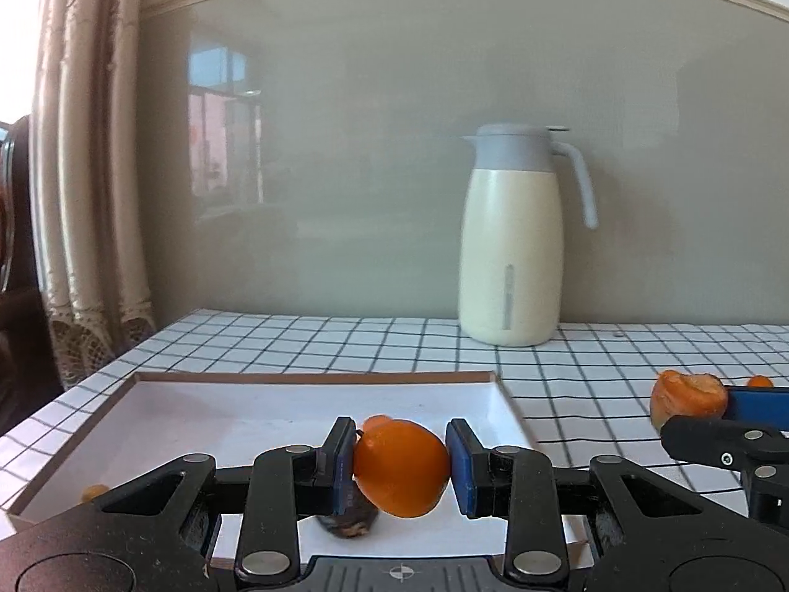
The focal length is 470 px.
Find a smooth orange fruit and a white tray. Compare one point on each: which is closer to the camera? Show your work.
Smooth orange fruit: pixel (401, 466), depth ≈ 13.1 cm
White tray: pixel (254, 417), depth ≈ 39.5 cm
Comparison: 13.1 < 39.5
Answer: smooth orange fruit
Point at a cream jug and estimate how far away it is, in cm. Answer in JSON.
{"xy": [511, 236], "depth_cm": 52.9}
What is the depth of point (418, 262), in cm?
67.5
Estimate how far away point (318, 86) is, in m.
0.619
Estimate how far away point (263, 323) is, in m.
0.659
